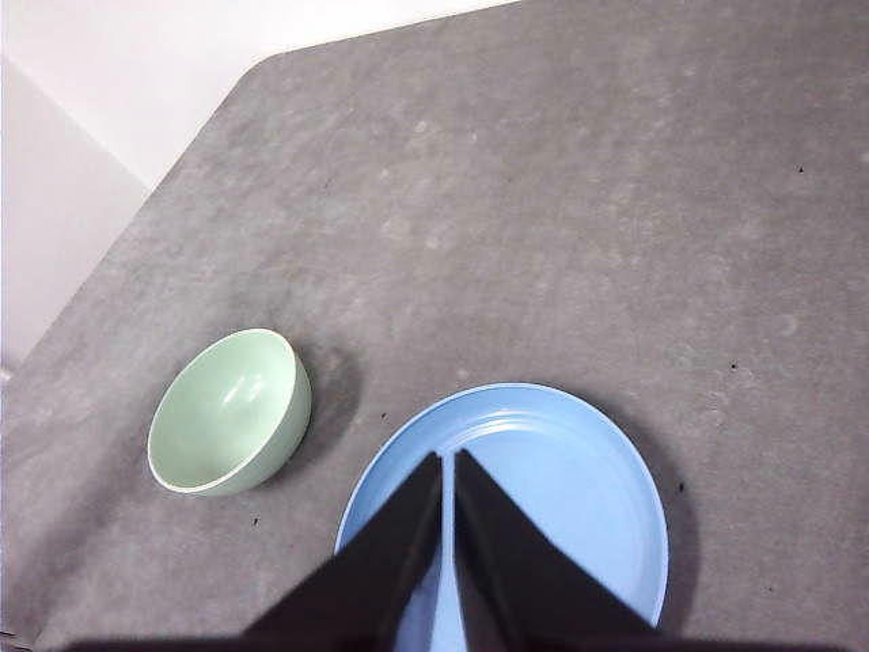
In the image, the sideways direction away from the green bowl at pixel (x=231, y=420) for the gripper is right.
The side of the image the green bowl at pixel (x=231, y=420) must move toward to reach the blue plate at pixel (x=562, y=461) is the right.
